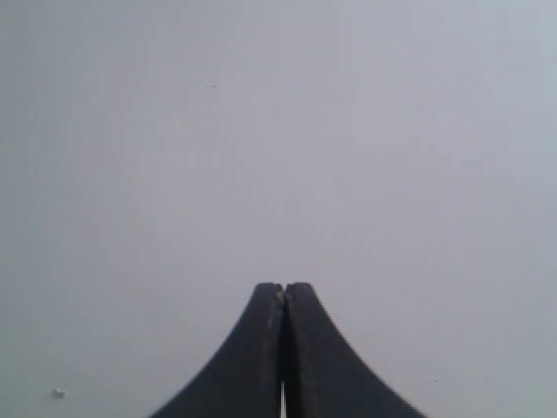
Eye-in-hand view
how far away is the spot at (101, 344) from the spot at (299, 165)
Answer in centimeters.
38.5
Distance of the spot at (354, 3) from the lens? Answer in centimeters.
59.9
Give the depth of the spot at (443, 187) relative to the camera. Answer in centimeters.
62.7
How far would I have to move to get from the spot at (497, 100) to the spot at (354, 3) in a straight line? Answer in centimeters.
21.1
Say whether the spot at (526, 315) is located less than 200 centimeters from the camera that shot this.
yes
